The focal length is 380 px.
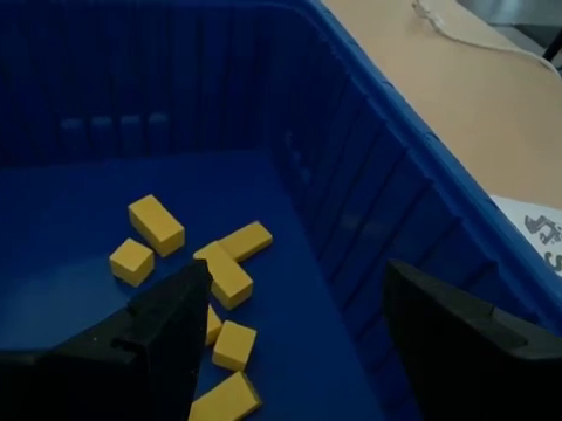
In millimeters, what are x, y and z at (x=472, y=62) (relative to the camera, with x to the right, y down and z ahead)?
(435, -337, 887)

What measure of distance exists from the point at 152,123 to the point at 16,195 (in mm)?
173

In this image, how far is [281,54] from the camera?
427 millimetres

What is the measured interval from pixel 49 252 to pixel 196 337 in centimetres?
35.9

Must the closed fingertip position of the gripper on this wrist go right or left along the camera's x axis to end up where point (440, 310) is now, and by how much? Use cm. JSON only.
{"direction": "right", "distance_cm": 2.8}

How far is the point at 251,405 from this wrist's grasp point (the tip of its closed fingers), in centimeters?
23.6

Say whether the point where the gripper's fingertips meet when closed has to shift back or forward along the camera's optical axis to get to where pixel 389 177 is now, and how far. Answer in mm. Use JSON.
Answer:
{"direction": "forward", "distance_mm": 182}

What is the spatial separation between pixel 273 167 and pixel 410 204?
268mm

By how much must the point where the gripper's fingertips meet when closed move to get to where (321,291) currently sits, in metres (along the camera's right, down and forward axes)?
(0.037, 0.067, 0.294)

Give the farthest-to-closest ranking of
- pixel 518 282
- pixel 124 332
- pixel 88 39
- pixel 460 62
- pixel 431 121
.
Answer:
pixel 460 62 > pixel 431 121 > pixel 88 39 > pixel 518 282 > pixel 124 332

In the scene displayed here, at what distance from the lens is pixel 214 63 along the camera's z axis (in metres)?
0.423

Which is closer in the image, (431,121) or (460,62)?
(431,121)

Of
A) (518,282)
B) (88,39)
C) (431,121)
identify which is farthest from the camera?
(431,121)

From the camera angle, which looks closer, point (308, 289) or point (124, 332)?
point (124, 332)

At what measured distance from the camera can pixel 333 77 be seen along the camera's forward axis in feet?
1.165

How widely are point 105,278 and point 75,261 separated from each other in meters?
0.039

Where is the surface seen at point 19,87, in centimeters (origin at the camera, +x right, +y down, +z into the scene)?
(-26.9, -12.7, 37.2)

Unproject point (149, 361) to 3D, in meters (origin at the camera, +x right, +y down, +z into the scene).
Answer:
(-0.022, 0.025, 0.061)

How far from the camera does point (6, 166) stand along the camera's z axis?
1.412 ft

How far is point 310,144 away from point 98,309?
268mm

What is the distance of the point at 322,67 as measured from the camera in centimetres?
37.2

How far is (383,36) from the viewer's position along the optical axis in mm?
899

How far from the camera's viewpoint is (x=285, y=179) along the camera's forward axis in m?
0.489

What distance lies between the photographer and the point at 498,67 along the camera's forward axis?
2.944ft

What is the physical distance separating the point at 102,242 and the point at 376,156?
289mm

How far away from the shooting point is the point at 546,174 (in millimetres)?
617

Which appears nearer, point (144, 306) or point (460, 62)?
point (144, 306)
